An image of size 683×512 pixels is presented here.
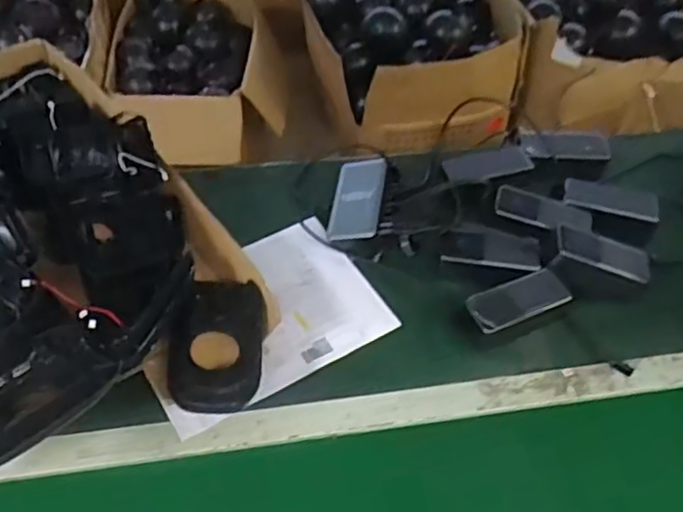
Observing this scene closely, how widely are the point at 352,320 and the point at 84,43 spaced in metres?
1.232

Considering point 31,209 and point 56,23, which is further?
point 56,23

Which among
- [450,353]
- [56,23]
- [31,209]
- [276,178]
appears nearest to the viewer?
[31,209]

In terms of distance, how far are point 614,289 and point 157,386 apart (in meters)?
0.572

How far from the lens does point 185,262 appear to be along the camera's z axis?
2.407 feet

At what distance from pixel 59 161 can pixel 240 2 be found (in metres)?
1.305

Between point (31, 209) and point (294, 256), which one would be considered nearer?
point (31, 209)

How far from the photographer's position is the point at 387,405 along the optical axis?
0.756 m

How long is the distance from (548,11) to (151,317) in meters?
1.518

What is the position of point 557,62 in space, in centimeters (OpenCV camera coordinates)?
(57.2, -51.0, 178.7)

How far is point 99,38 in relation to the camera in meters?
1.731

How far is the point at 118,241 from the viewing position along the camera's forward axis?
2.457ft

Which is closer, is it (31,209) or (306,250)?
(31,209)

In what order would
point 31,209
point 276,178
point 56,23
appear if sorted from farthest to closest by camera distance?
point 56,23 → point 276,178 → point 31,209

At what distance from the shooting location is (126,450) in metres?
0.725

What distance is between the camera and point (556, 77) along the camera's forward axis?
180.7 centimetres

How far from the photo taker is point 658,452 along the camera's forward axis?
0.904m

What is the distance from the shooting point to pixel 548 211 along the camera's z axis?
0.898 m

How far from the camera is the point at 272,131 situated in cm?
179.0

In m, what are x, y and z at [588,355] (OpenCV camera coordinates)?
(0.317, 0.128, 0.861)

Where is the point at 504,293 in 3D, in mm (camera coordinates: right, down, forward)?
(197, 45, 814)

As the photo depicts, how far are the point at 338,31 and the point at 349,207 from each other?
1.146 meters

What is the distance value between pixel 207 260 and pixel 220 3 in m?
1.376
